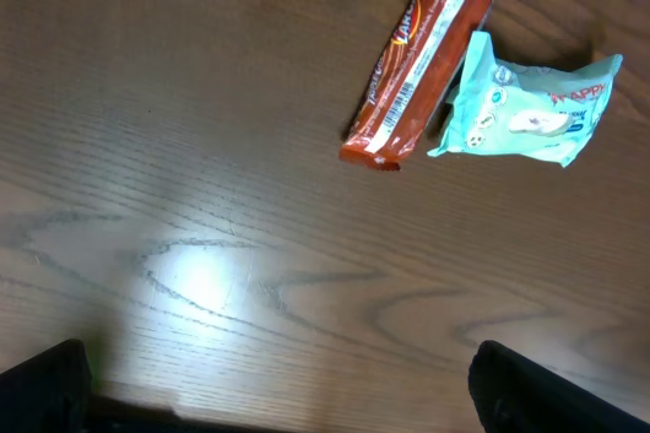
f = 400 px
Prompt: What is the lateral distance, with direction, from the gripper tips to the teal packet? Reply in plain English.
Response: Best guess: 16.4 cm to the right.

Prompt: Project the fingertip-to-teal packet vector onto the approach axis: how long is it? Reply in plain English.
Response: Approximately 19.5 cm.

